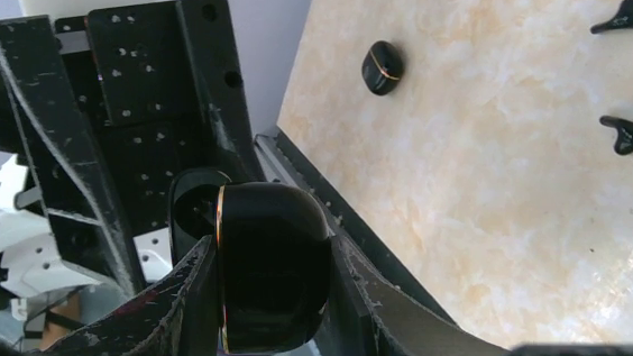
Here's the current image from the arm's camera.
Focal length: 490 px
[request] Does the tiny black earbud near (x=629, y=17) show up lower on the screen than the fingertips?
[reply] No.
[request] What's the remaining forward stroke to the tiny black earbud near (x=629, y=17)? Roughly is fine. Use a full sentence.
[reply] Depth-wise, along the approach, the tiny black earbud near (x=629, y=17) lies in front of the fingers by 16 cm.
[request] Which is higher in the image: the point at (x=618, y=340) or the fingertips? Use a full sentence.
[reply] The fingertips are higher in the image.
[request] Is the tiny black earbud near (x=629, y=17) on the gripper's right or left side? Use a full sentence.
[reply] The tiny black earbud near (x=629, y=17) lies to the gripper's right.
